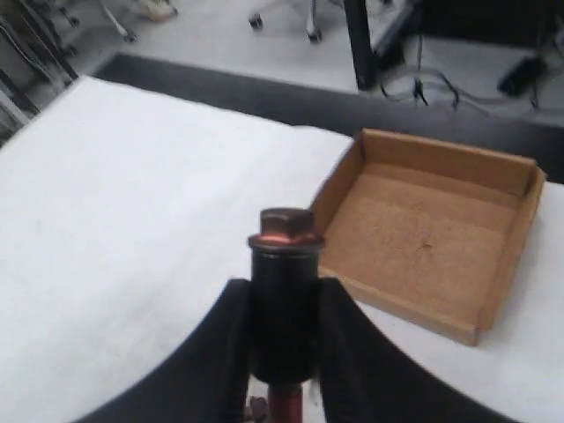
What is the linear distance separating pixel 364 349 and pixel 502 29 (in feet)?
5.559

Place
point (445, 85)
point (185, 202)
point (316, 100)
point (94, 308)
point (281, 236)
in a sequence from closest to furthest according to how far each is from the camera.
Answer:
point (281, 236) < point (94, 308) < point (185, 202) < point (316, 100) < point (445, 85)

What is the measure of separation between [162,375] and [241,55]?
1949 mm

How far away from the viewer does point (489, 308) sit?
304mm

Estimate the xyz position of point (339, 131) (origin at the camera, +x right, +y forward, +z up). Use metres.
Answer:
(0.064, 0.488, 0.067)

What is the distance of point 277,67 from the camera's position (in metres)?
1.792

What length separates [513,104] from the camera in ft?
4.454

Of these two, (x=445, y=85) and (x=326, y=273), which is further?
(x=445, y=85)

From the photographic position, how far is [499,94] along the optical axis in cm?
139.5

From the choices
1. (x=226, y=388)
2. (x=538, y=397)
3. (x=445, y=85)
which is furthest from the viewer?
(x=445, y=85)

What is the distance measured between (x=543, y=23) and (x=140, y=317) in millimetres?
1543

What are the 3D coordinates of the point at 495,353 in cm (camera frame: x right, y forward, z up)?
(15.0, 30.9, -11.5)

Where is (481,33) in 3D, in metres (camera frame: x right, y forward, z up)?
(0.703, 1.546, 0.559)

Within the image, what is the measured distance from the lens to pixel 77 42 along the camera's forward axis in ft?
7.921

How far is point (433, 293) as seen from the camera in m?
0.345

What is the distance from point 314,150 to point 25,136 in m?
0.456

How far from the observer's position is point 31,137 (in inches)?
25.38

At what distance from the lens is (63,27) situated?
2.479 metres

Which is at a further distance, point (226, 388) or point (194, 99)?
point (194, 99)

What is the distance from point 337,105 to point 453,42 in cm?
131.0

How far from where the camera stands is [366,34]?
4.625 ft

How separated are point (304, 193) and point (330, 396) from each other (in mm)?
350

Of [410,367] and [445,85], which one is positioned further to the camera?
[445,85]
